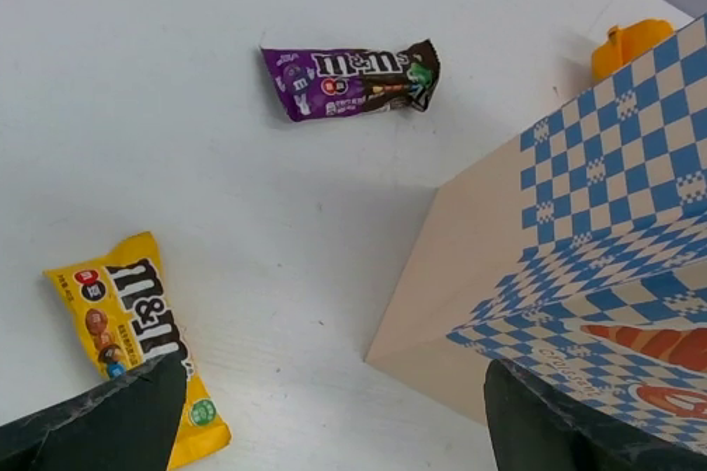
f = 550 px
Prompt: Determine the physical width of the purple packet. (Unit: cm) Number only.
Response: 4.7

Prompt: Need depth of the purple packet from the camera. (Unit: cm) Number only.
Response: 38.2

Prompt: Checking: how far is the yellow candy bar wrapper seen at (x=114, y=296) from my camera right now? (Unit: cm) Number only.
Response: 31.0

